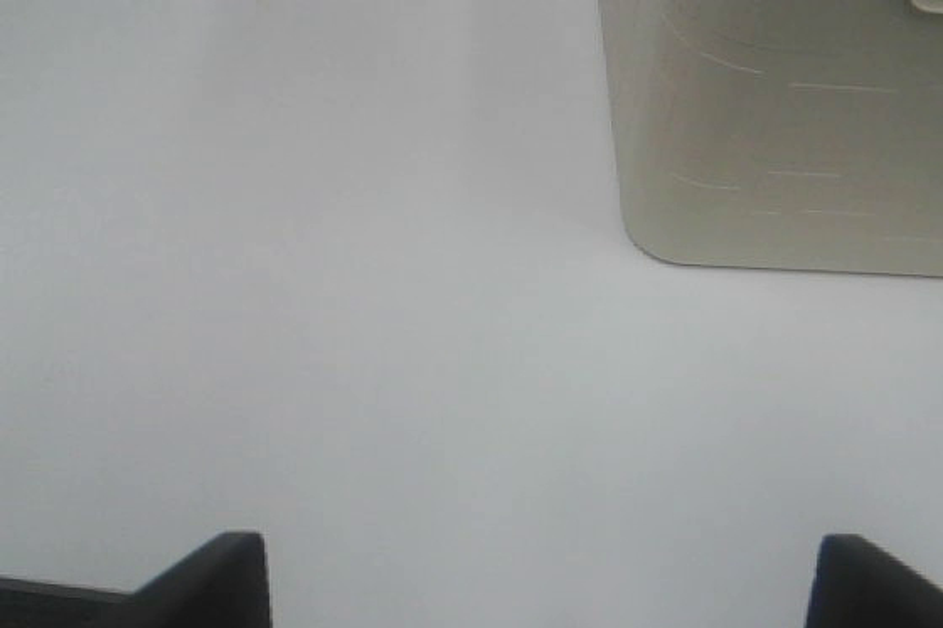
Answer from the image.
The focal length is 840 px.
(1) Operator here: in the gripper camera, should I jog up or down to aim at the beige bin at (839, 135)? Reply in plain English.
Solution: It's up.
(2) In the left-right direction, how far is the beige bin at (839, 135) from the fingers? Reply in plain English.
Solution: Approximately 13.6 cm to the right.
(3) The beige bin at (839, 135): still ahead of the fingertips after they advance 21 cm in the direction they face? True or false?
Solution: True
